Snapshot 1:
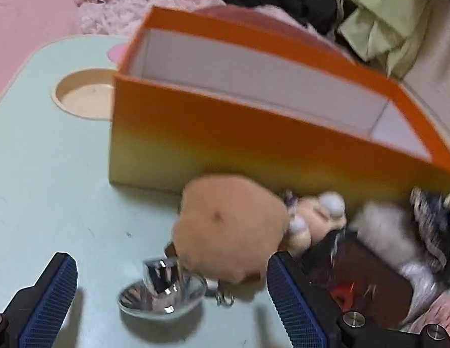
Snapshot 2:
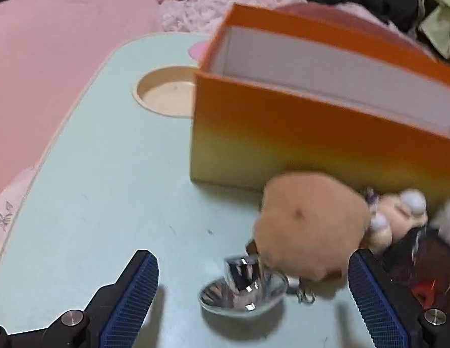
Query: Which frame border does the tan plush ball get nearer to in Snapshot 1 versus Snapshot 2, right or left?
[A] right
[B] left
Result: B
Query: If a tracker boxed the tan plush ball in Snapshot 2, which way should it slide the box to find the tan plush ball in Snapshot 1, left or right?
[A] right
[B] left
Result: B
